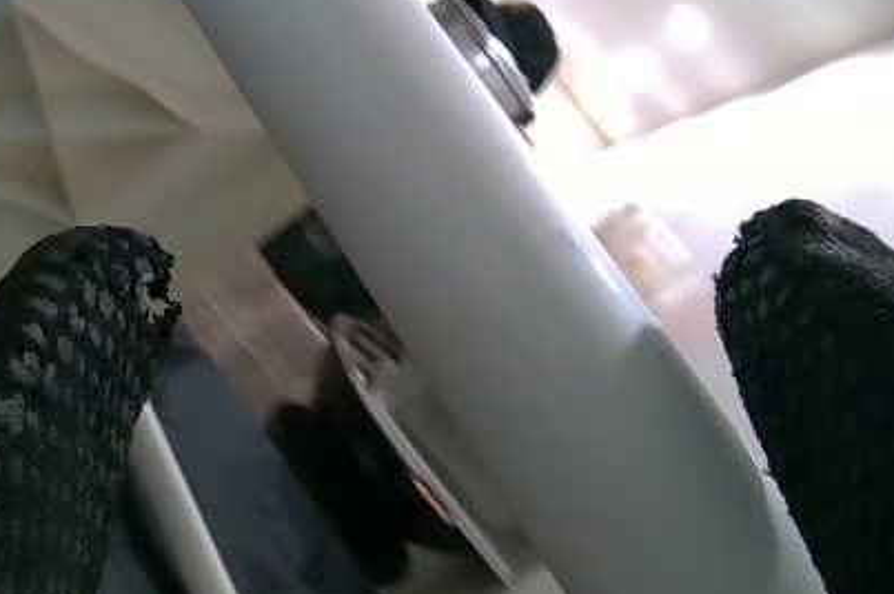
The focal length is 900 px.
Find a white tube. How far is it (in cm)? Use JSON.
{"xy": [633, 486], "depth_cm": 9.4}
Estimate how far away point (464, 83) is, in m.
0.121
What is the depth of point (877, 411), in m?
0.072
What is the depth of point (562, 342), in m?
0.100
